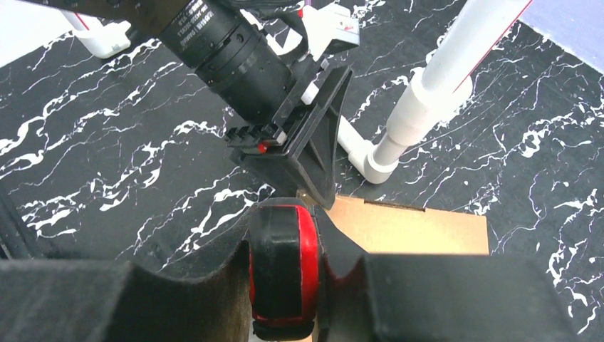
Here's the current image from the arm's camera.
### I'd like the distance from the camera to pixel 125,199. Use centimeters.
35.7 cm

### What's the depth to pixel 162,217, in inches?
13.8 in

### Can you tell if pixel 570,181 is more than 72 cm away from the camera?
No

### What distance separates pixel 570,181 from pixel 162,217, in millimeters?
494 mm

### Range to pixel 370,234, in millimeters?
285 mm

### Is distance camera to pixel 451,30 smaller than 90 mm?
No

